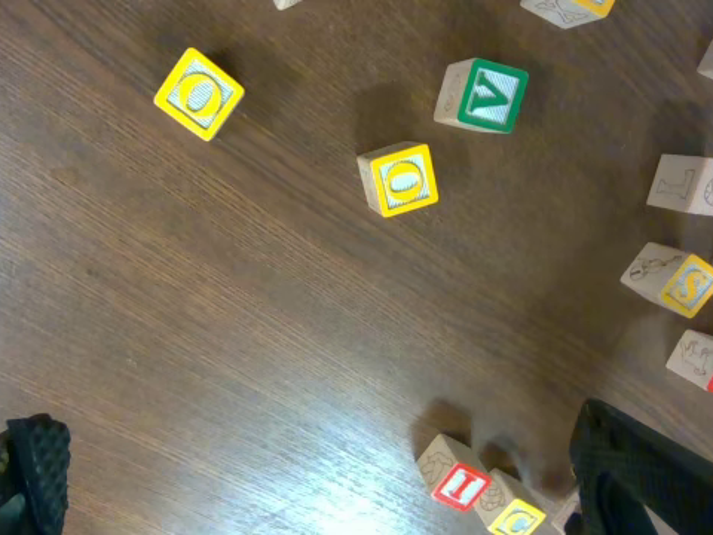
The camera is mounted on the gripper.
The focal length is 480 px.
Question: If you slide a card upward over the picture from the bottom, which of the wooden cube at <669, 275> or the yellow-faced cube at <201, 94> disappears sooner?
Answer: The wooden cube.

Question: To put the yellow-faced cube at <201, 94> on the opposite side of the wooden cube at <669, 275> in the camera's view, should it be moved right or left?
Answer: Right.

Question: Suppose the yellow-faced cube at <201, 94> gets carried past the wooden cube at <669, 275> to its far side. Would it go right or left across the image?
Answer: Right.

